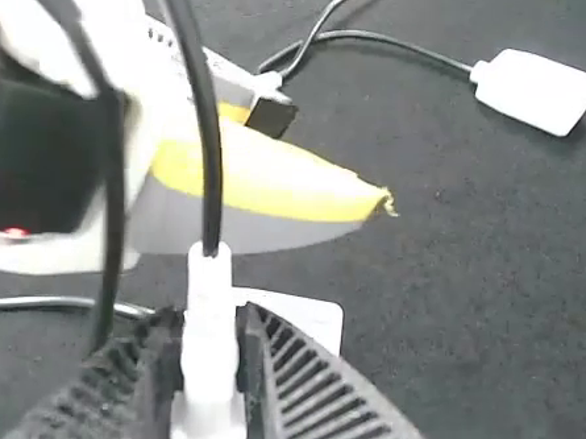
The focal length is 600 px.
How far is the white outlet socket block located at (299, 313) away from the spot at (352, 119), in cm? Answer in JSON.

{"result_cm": 11.7}

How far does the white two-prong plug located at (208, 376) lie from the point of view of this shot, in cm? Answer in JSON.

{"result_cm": 11.0}

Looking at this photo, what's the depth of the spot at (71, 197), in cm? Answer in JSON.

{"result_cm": 10.3}

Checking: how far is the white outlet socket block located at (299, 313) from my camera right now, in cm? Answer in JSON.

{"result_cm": 21.0}

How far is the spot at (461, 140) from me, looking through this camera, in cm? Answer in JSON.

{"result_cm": 28.8}

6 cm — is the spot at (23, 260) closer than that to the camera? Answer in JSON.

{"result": false}

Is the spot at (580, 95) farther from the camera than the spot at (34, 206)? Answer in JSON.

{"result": true}

